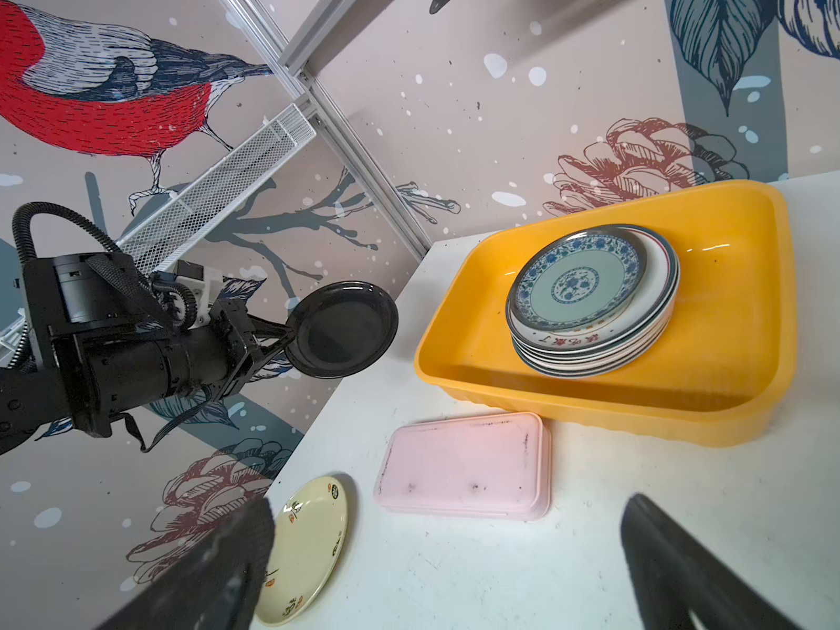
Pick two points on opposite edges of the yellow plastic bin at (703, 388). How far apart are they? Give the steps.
Real size ≈ 36.6 cm
Edge pixels: (461, 267), (796, 325)
Size in the image = √((796 - 461)² + (325 - 267)²) = 340 px
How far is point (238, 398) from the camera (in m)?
0.602
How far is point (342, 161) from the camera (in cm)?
72.7
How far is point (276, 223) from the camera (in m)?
0.645
